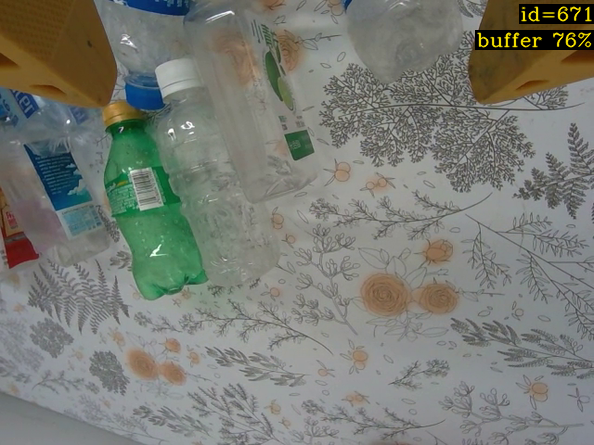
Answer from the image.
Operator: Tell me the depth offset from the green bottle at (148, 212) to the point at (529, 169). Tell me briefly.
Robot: About -3.7 centimeters.
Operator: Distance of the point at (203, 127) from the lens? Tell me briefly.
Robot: The depth is 25.0 centimeters.
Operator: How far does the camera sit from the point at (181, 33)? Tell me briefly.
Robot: About 25.4 centimeters from the camera.
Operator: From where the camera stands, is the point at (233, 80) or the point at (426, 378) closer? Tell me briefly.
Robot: The point at (233, 80) is the nearer one.
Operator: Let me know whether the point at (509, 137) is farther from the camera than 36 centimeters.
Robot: no
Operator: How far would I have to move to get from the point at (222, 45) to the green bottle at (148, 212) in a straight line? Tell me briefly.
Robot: Roughly 13.3 centimeters.
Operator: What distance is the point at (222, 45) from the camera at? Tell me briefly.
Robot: Around 22.0 centimeters.
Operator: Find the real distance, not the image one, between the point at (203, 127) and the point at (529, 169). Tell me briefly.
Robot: ~22.0 centimeters
